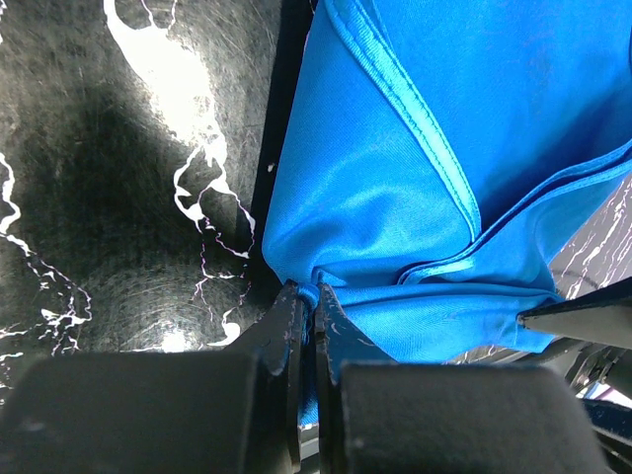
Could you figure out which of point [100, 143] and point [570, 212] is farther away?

point [570, 212]

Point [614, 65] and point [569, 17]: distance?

53 mm

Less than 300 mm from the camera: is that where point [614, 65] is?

yes

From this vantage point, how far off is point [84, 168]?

102 mm

